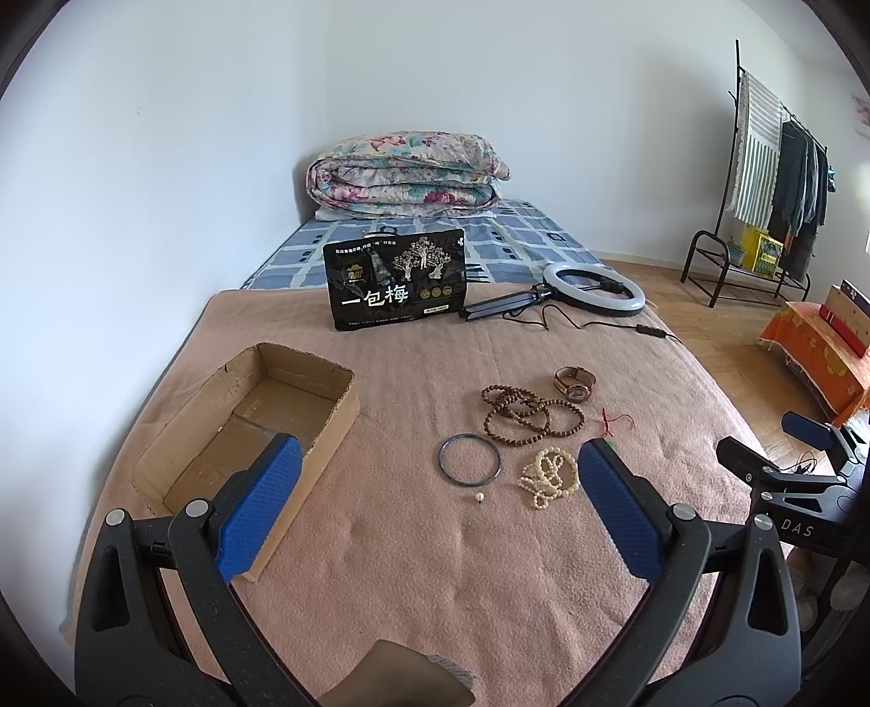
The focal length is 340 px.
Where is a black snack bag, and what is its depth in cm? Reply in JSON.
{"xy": [396, 277], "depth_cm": 54.1}
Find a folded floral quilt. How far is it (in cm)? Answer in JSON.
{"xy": [405, 174], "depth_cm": 109.7}
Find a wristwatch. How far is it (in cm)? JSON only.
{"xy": [575, 384], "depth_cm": 42.3}
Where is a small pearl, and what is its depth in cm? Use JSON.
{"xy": [479, 497], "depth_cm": 31.0}
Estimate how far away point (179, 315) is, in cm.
48.7
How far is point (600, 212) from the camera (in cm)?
166.0
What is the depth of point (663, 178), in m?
1.50
